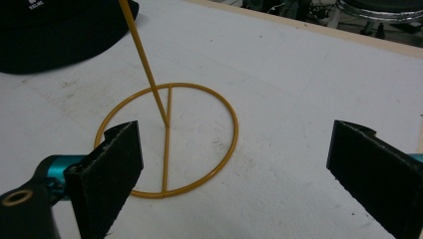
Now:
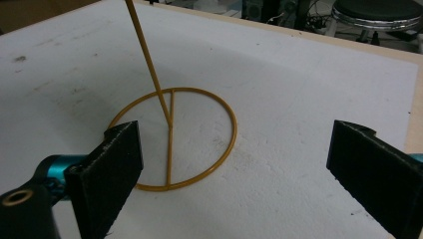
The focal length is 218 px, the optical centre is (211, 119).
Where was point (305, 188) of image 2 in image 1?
[311, 198]
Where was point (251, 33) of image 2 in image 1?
[254, 24]
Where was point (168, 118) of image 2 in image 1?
[164, 116]
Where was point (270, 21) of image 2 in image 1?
[272, 10]
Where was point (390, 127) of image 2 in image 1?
[401, 131]
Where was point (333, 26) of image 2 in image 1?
[336, 16]
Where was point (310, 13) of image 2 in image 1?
[313, 2]
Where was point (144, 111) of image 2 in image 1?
[139, 108]
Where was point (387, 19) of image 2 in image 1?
[394, 11]
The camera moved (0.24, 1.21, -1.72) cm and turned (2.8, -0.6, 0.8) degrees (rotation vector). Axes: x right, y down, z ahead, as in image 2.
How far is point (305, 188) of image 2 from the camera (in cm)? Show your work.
In image 1: (311, 198)
Lens distortion: small
Corrected for the turn = (311, 198) rotated by (-2.8, 0.6, -0.8) degrees = (317, 209)
Disparity in y = 209 - 188 = 21 px
Pixels from centre = 209 - 119 = 90 px
Depth = (focal length * move down - pixels from centre * move ahead) / disparity = (218 * 1.21 - 90 * (-1.72)) / 21 = (263.78 - (-154.8)) / 21 = 418.58 / 21 = 19.9 cm
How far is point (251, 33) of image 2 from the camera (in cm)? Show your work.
In image 1: (254, 24)
Lens distortion: small
Corrected for the turn = (254, 24) rotated by (-2.8, 0.6, -0.8) degrees = (254, 36)
Disparity in x = 254 - 251 = 3 px, too small to triangulate
Depth ~ 43.1 cm
